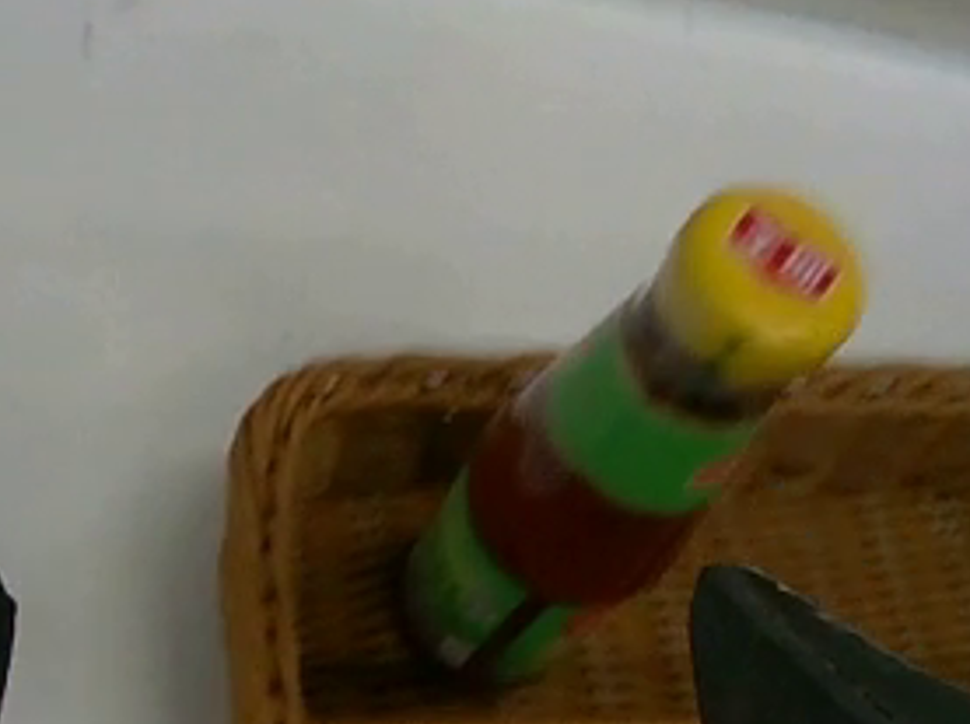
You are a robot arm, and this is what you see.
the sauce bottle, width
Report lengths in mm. Approximately 41 mm
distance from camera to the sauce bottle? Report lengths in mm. Approximately 269 mm
